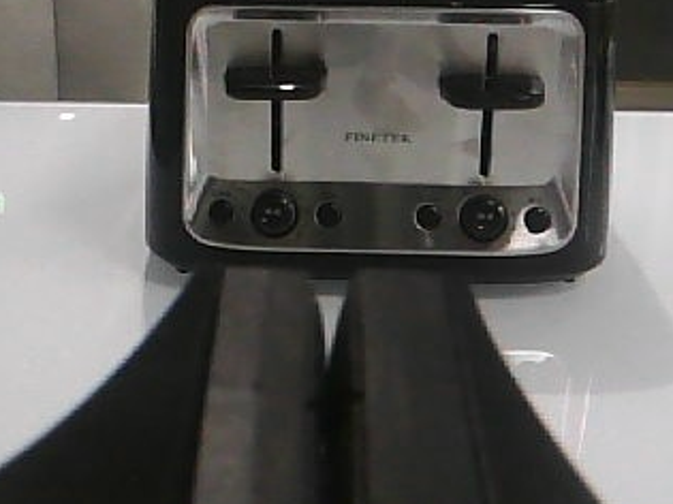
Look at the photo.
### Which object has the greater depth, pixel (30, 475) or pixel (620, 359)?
pixel (620, 359)

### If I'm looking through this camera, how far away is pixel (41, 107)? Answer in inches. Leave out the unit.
36.5

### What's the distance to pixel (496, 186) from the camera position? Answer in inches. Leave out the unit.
22.9

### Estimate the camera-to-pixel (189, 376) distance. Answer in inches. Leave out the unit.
3.7

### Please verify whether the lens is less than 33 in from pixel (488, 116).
Yes

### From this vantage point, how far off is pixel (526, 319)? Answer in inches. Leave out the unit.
22.9

